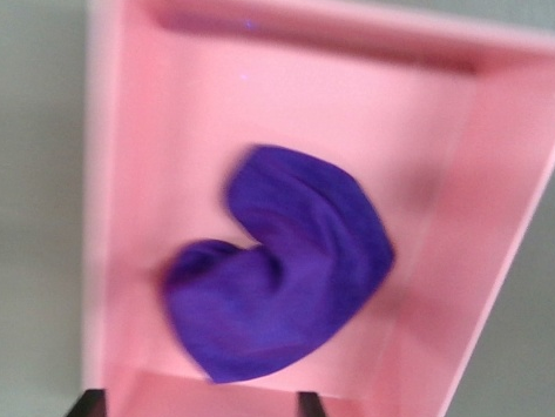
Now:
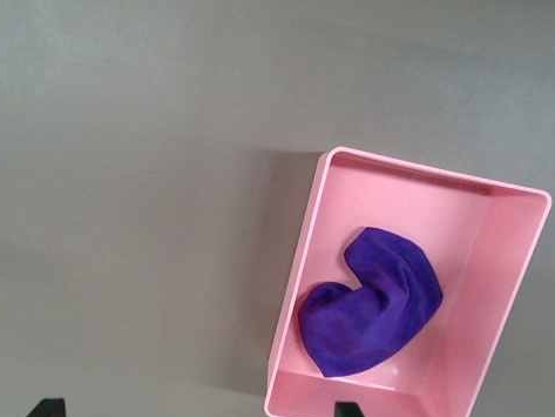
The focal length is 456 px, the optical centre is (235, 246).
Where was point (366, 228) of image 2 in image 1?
[257, 147]
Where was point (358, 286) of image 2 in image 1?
[252, 243]
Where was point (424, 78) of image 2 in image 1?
out of view
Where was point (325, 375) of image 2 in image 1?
[216, 379]
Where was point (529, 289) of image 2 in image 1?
[542, 235]
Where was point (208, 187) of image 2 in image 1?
out of view
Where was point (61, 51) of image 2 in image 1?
out of view
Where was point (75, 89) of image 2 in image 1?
out of view
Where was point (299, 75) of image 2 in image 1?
out of view
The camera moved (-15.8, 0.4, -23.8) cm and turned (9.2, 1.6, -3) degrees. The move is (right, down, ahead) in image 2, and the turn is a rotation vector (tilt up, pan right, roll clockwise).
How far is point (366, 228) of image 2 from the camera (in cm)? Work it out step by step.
Match in image 1: (257, 147)
Lens distortion: small
With the camera's turn undone = (257, 147) rotated by (-9.2, -1.6, 3) degrees = (247, 223)
Parallax in x = 247 - 366 = -119 px
Pixels from centre = 247 - 235 = 12 px
Depth = (focal length × move right - pixels from centre × move ahead) / parallax = (456 × (-15.8) - 12 × (-23.8)) / (-119) = (-7204.8 - (-285.6)) / (-119) = -6919.2 / (-119) = 58.1 cm
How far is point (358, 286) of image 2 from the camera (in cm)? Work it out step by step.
Match in image 1: (252, 243)
Lens distortion: small
With the camera's turn undone = (252, 243) rotated by (-9.2, -1.6, 3) degrees = (238, 317)
Parallax in x = 238 - 358 = -120 px
Pixels from centre = 238 - 235 = 3 px
Depth = (focal length × move right - pixels from centre × move ahead) / parallax = (456 × (-15.8) - 3 × (-23.8)) / (-120) = (-7204.8 - (-71.4)) / (-120) = -7133.4 / (-120) = 59.4 cm
